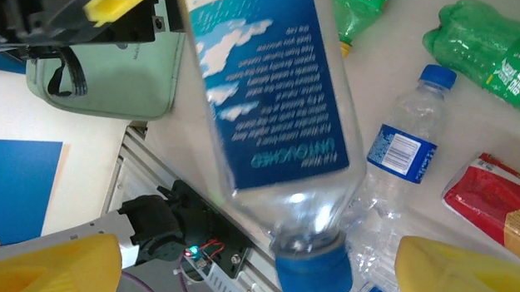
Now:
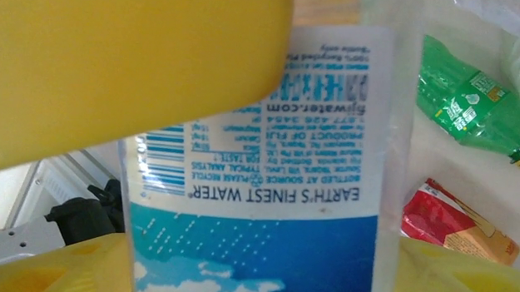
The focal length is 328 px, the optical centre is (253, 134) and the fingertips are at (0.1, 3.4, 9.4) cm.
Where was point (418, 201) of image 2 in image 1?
[472, 178]
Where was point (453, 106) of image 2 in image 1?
[504, 68]
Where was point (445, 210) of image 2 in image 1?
[504, 185]
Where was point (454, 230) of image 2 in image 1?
[517, 209]
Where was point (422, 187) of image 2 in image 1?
[474, 162]
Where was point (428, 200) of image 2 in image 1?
[484, 177]
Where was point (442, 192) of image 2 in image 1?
[499, 167]
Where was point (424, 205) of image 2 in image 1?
[479, 182]
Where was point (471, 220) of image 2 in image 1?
out of view
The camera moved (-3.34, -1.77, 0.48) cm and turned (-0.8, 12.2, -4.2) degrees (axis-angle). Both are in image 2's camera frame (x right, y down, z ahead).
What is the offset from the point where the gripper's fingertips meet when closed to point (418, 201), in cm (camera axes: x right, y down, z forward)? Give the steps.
Match in image 1: (472, 178)
Lens distortion: small
With the camera's turn undone = (472, 178) rotated by (0.8, -12.2, 4.2) degrees = (379, 181)
Disparity in x = 379 - 418 = -39 px
Pixels from centre = 379 - 253 = 126 px
Depth = (focal length × move right - pixels from centre × move ahead) / disparity = (328 × (-3.34) - 126 × 0.48) / (-39) = (-1095.52 - 60.48) / (-39) = -1156 / (-39) = 29.6 cm
Right of the camera ≈ 15.0 cm
Down from the camera ≈ 6.2 cm
From the fingertips = (right, down, depth) - fingertips = (15.0, 6.2, 29.6) - (0.1, 3.4, 9.4) = (14.9, 2.8, 20.2) cm
Would the fingertips close on that exact spot? no
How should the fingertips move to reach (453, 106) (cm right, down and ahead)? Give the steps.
Match in image 1: (504, 68)
Lens distortion: small
With the camera's turn undone = (504, 68) rotated by (0.8, -12.2, 4.2) degrees = (412, 86)
Disparity in x = 412 - 453 = -41 px
Pixels from centre = 412 - 253 = 159 px
Depth = (focal length × move right - pixels from centre × move ahead) / disparity = (328 × (-3.34) - 159 × 0.48) / (-41) = (-1095.52 - 76.32) / (-41) = -1171.84 / (-41) = 28.6 cm
Right of the camera = (x - centre x) × depth / focal length = (453 - 253) × 28.6 / 328 = 17.4 cm
Down from the camera = (y - centre y) × depth / focal length = (106 - 134) × 28.6 / 328 = -2.4 cm
From the fingertips = (right, down, depth) - fingertips = (17.4, -2.4, 28.6) - (0.1, 3.4, 9.4) = (17.3, -5.8, 19.2) cm
Would the fingertips close on that exact spot? no
